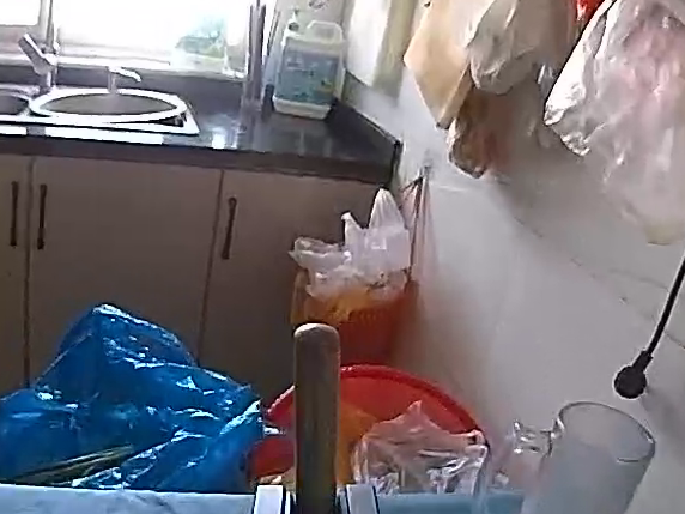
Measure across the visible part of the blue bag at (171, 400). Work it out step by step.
Physical size ≈ 28.9 cm
Endpoints: (16, 390), (260, 406)
Apparent size = √((260 − 16)² + (406 − 390)²) = 245 px
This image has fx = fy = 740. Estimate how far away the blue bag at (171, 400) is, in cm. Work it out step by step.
Depth = focal length × physical size / apparent size = 740 × 28.9 / 245 = 87.3 cm
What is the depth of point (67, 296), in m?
1.421
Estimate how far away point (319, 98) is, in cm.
178.7
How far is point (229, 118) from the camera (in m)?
1.630
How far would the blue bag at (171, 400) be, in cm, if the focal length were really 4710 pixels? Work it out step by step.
Depth = focal length × physical size / apparent size = 4710 × 28.9 / 245 = 555.6 cm
